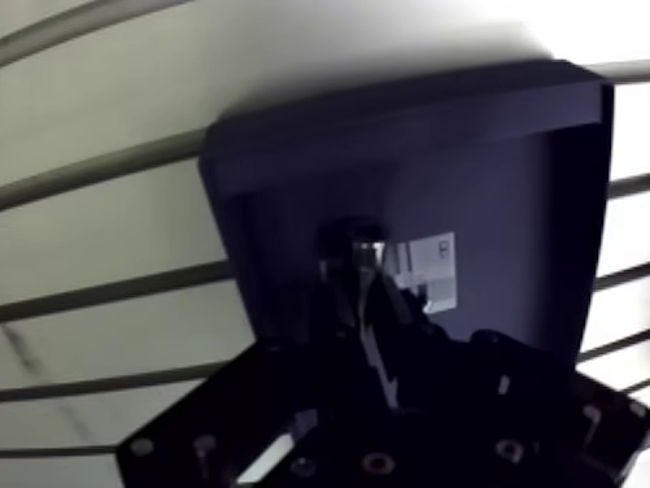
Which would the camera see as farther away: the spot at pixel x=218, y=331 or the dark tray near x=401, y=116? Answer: the spot at pixel x=218, y=331
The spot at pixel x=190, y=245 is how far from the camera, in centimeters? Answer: ~17.4 centimeters
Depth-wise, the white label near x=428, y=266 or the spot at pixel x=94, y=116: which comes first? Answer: the spot at pixel x=94, y=116
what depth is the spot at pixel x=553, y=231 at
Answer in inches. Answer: ~7.1 inches
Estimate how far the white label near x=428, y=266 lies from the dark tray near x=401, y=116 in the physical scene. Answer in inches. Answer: ~2.8 inches
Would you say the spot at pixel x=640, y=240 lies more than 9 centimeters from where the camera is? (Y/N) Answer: Y
